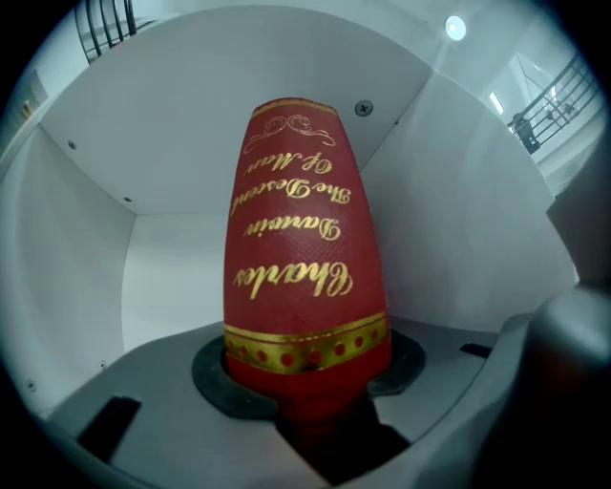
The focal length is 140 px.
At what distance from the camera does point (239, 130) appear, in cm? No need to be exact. 10
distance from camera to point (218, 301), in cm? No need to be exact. 18
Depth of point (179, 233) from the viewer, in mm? 188
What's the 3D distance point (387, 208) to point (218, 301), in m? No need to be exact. 0.23
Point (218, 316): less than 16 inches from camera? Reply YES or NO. YES
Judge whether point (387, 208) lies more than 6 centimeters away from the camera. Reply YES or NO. YES
